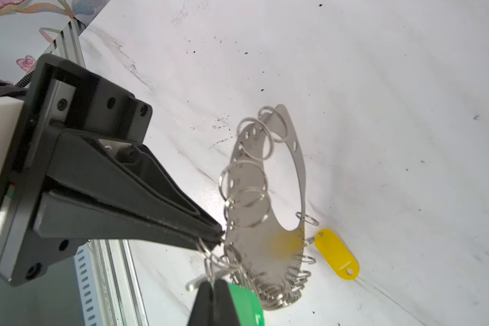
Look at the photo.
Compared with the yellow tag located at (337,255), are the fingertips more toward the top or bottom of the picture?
Bottom.
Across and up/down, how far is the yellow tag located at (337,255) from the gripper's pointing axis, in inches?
Right: 5.0 inches; down: 4.5 inches.
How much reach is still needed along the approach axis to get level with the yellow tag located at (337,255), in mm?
122 millimeters.
